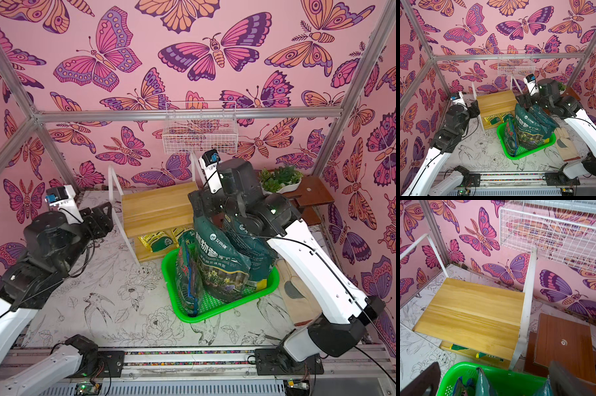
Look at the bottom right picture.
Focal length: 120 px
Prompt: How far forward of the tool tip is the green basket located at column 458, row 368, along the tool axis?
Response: 0.182m

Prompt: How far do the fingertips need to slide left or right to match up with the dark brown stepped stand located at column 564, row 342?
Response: Right by 0.198m

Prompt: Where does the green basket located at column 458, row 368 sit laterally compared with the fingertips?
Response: Left by 0.120m

